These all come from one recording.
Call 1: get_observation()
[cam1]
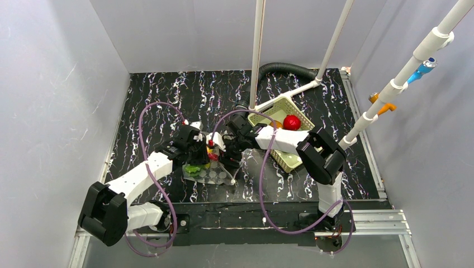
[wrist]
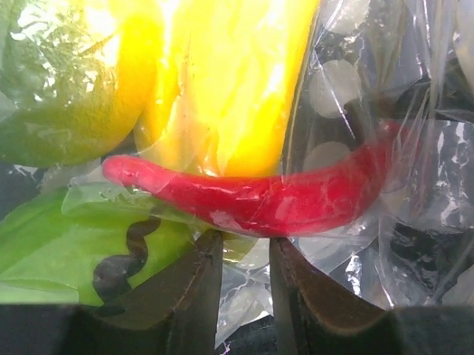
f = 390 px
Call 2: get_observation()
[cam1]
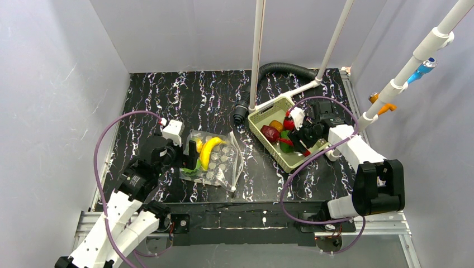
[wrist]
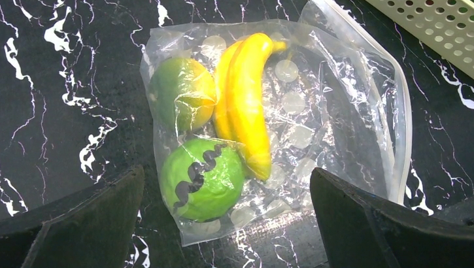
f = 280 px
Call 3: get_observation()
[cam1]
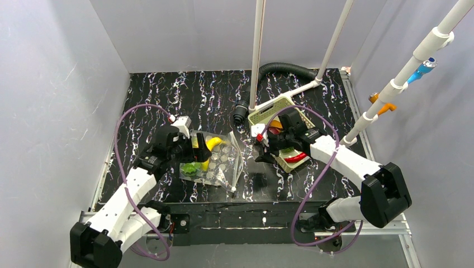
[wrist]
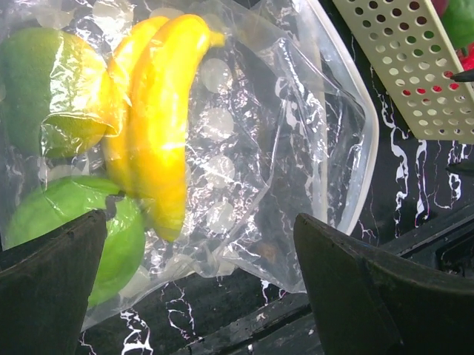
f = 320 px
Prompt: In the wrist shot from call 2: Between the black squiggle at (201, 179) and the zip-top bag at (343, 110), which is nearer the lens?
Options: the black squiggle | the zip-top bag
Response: the black squiggle

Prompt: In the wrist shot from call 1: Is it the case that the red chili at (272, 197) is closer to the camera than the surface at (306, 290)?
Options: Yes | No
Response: No

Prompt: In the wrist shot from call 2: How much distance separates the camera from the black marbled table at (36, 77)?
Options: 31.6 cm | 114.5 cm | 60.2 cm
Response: 31.6 cm

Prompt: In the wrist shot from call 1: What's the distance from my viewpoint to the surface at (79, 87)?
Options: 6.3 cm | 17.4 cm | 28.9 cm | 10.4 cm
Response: 10.4 cm

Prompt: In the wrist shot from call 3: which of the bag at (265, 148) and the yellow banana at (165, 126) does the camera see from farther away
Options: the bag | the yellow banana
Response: the bag

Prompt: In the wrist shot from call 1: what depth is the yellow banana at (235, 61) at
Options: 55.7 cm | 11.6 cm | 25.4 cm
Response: 11.6 cm

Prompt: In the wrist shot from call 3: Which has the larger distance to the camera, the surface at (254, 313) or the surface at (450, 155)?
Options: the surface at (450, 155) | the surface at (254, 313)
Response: the surface at (450, 155)

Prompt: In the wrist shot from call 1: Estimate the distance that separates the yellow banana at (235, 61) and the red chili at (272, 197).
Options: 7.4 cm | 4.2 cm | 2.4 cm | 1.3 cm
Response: 4.2 cm

